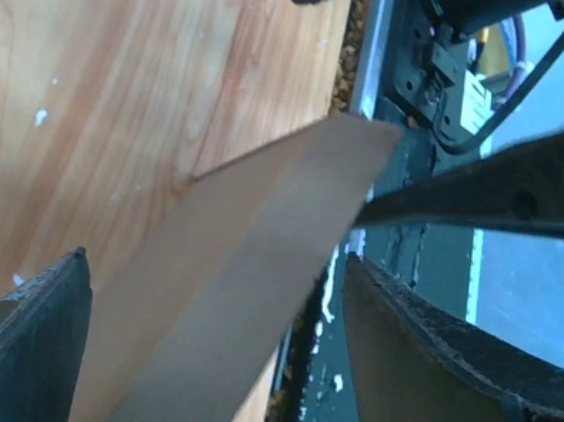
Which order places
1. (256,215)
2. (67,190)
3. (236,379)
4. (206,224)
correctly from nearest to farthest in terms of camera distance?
(236,379) < (256,215) < (206,224) < (67,190)

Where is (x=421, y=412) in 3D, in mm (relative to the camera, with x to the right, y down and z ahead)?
(20, 30, 94)

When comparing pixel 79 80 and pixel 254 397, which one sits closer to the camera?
pixel 79 80

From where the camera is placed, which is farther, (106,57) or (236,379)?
(106,57)

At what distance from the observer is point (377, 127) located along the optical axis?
194mm

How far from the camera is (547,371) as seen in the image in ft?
0.283

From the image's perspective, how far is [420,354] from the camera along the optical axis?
94mm

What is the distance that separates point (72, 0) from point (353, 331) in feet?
0.572

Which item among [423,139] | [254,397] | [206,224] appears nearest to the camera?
[206,224]

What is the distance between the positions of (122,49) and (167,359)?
0.151m

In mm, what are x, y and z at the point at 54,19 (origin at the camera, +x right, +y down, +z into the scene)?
(-87, -73, 226)

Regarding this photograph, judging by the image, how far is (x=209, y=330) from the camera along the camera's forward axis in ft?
0.474

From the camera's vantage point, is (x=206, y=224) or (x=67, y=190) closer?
(x=206, y=224)

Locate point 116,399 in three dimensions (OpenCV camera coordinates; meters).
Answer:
(-0.037, 0.042, 0.134)

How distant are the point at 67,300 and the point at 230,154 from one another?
0.166 metres

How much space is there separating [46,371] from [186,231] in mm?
106

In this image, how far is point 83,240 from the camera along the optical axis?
0.727 ft

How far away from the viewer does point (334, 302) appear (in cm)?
31.2

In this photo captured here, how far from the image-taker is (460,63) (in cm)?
42.2

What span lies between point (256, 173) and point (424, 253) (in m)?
0.192

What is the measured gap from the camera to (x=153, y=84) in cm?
25.5

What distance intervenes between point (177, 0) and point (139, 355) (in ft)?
0.590

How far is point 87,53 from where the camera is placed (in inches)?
9.23
